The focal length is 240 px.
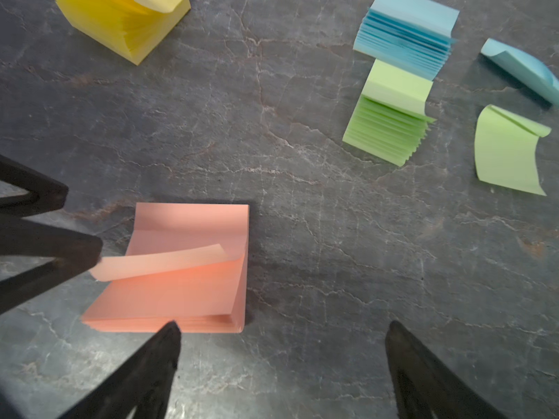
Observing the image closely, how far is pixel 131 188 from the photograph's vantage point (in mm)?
176

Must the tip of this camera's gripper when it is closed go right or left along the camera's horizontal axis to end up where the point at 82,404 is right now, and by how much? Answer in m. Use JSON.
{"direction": "left", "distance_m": 0.050}

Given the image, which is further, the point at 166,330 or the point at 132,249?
the point at 132,249

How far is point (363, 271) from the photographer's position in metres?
0.167

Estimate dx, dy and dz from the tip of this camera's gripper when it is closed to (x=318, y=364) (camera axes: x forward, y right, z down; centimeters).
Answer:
(5.6, 2.4, 4.4)

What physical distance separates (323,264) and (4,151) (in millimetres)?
254

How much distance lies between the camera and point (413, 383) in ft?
0.260

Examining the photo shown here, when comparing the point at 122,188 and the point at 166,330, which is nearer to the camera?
the point at 166,330

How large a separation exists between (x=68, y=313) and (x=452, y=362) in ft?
0.827

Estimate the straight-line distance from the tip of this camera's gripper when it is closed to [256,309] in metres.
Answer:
0.066

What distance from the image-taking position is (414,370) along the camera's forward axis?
0.252ft

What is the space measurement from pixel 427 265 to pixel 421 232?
22 millimetres

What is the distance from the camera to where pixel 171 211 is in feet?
0.547

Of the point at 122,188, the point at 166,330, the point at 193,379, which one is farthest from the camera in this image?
the point at 122,188

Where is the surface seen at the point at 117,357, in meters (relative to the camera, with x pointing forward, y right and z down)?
(0.150, -0.101, 0.086)

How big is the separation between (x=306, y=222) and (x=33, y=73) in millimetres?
257

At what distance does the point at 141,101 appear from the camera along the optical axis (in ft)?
0.636

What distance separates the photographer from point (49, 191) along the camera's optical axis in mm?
135

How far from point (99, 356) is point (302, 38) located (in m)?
0.278

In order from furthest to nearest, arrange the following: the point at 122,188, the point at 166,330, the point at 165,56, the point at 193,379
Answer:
the point at 165,56 > the point at 122,188 > the point at 193,379 > the point at 166,330

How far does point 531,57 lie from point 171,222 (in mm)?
331

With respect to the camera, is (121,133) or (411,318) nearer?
(411,318)

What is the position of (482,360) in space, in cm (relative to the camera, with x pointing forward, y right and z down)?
(15.6, 13.3, 9.3)

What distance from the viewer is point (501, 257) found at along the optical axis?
17.3 cm

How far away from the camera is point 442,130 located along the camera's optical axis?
197 millimetres

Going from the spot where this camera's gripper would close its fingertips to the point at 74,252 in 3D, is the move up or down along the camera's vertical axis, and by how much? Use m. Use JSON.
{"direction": "up", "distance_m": 0.030}

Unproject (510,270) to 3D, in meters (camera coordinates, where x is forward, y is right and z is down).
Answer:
(0.171, 0.168, 0.041)
